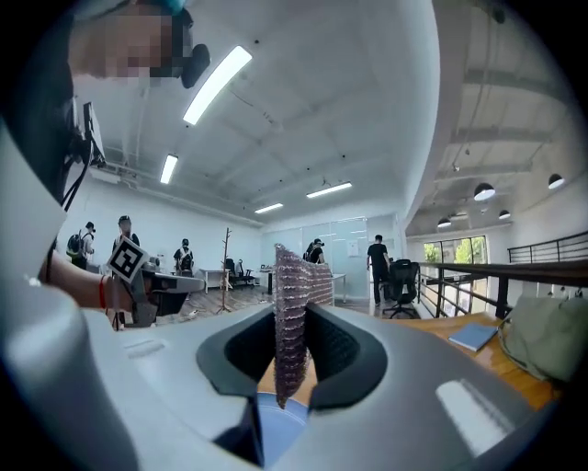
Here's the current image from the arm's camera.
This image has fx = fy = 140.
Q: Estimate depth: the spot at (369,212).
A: 382.6 cm
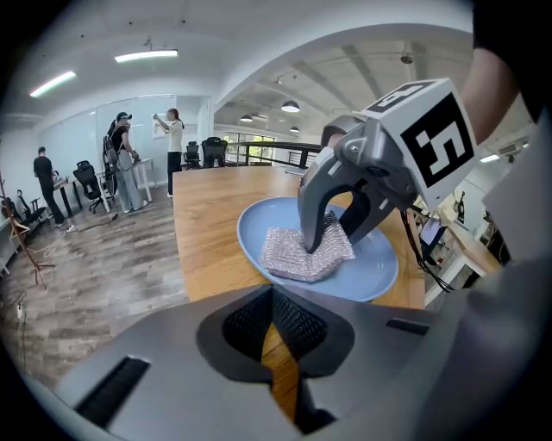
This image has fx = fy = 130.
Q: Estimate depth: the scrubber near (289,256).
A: 15.2 cm
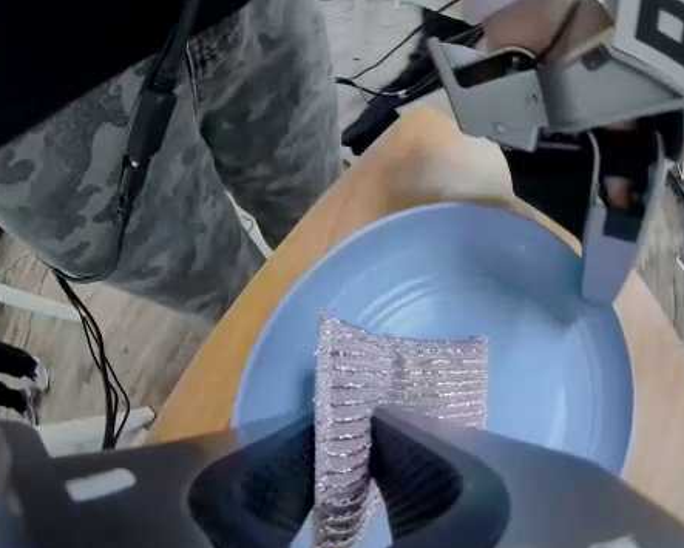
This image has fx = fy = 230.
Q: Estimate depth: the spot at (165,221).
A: 21.0 cm
